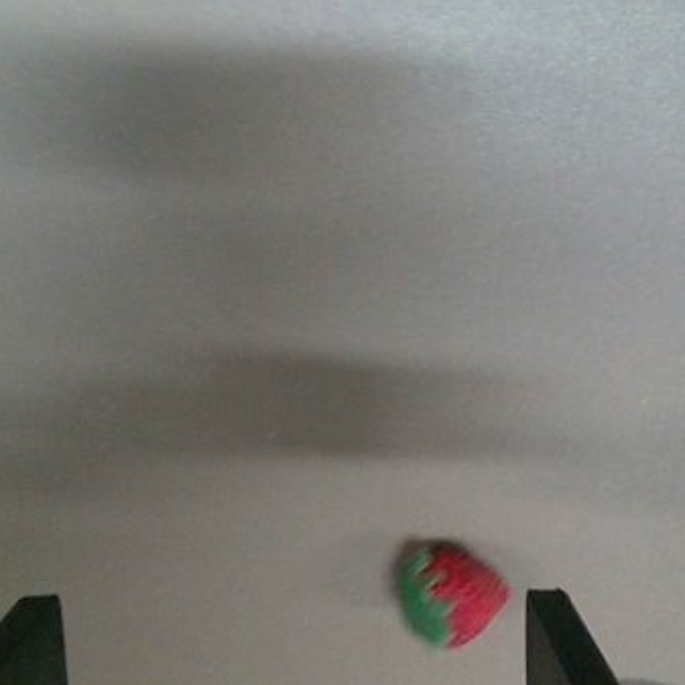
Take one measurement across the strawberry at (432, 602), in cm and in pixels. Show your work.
Physical size ~ 3.1 cm
Opposite edges: (412, 631), (470, 552)
Apparent size = sqrt((470 - 412)**2 + (631 - 552)**2) = 98 px
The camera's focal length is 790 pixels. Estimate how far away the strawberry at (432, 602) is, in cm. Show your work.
Distance = focal length * physical size / apparent size = 790 * 3.1 / 98 = 25.0 cm
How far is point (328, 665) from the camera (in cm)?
28.1
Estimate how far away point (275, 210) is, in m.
0.229
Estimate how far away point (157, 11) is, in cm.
21.2
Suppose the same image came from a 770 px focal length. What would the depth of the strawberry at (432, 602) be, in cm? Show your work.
Distance = focal length * physical size / apparent size = 770 * 3.1 / 98 = 24.4 cm
